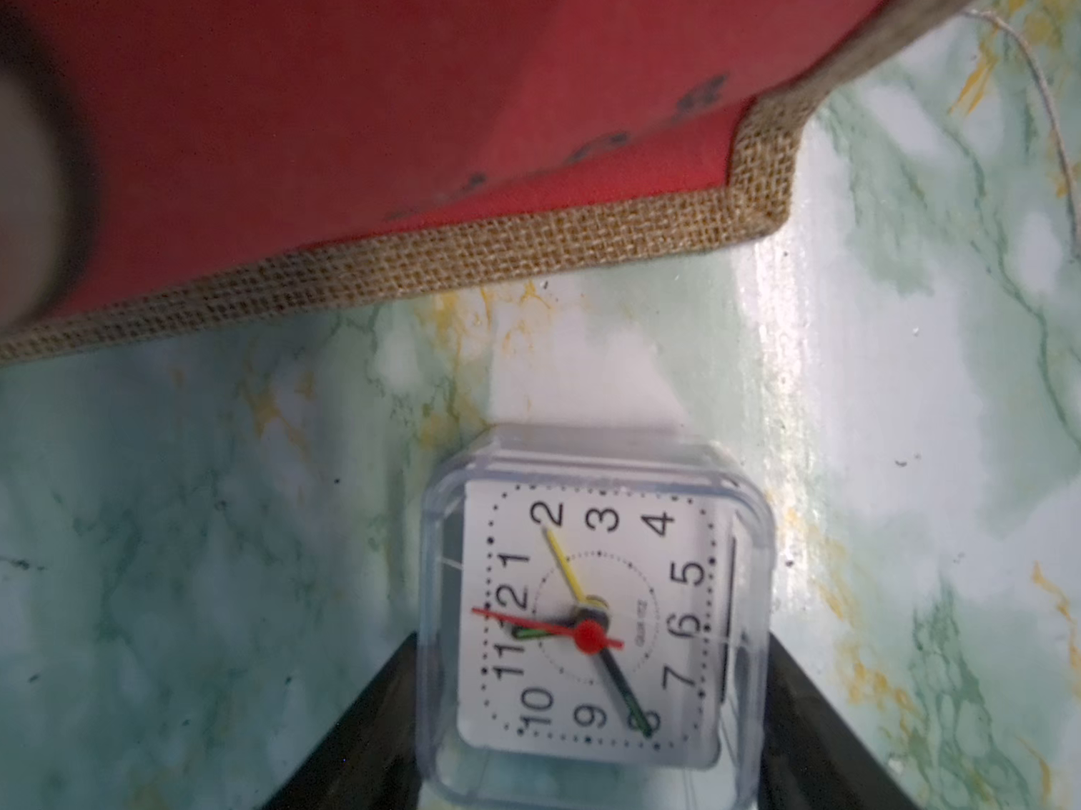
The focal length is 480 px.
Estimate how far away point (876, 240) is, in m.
0.109
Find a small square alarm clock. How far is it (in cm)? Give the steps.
Location: (597, 541)
Edges: (420, 613), (768, 637)
Apparent span = sqrt((768 - 420)^2 + (637 - 613)^2) = 349 px
Real span: about 6.0 cm
Depth = focal length * real span / apparent span = 480 * 6.0 / 349 = 8.3 cm
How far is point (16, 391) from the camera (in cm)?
10.0
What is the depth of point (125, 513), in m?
0.102
